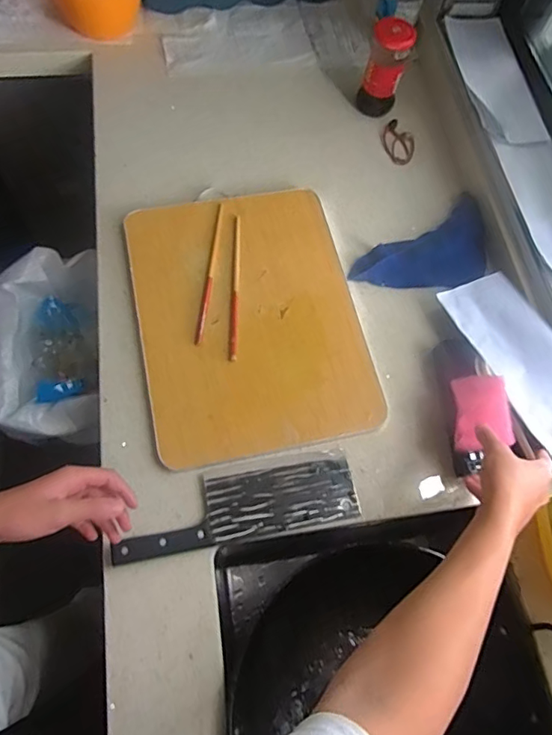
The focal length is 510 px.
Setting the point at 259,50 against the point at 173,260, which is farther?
the point at 259,50

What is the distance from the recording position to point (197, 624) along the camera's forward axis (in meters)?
0.563

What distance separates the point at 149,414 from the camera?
2.118ft

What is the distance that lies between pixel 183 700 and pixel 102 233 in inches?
23.99

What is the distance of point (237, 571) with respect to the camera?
77.8 centimetres

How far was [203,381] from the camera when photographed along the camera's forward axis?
65.9 centimetres

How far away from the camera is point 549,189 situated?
2.459ft

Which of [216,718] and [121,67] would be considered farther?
[121,67]

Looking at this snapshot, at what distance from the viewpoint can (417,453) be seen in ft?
2.163

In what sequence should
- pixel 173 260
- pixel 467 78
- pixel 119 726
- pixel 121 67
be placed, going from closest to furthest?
1. pixel 119 726
2. pixel 173 260
3. pixel 467 78
4. pixel 121 67

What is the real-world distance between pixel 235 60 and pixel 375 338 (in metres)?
0.599

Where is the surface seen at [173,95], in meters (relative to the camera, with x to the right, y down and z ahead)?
(-0.179, -0.478, 0.892)

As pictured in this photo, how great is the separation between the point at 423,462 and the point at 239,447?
237mm

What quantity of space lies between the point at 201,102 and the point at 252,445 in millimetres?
621

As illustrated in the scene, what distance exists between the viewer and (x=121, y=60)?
0.921 meters

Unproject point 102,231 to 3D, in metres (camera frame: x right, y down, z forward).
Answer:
(-0.256, -0.201, 0.749)

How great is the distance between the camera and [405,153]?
0.867 meters

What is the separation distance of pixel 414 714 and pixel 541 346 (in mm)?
507

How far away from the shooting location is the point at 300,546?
78.1cm

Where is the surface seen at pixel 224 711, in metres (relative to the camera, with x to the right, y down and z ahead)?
(-0.054, 0.361, 0.532)

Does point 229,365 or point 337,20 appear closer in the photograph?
point 229,365

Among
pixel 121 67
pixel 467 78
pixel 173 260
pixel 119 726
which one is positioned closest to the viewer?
pixel 119 726

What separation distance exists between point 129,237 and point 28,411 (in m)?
0.283
